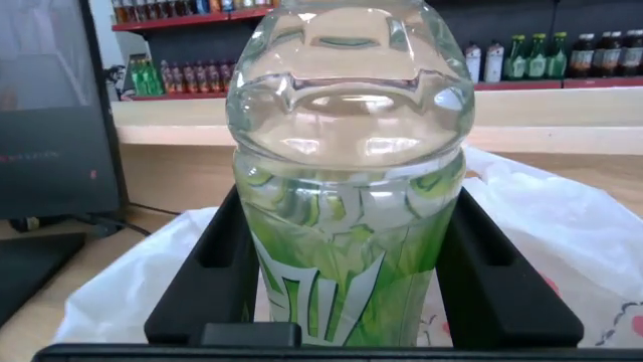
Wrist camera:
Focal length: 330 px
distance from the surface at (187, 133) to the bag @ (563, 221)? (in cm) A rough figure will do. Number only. 32
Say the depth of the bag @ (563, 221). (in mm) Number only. 179
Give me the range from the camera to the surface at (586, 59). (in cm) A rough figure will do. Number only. 142
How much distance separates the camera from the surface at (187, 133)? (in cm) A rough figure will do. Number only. 34
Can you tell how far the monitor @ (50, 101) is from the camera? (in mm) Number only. 320
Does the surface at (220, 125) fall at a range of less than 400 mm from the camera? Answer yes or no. yes
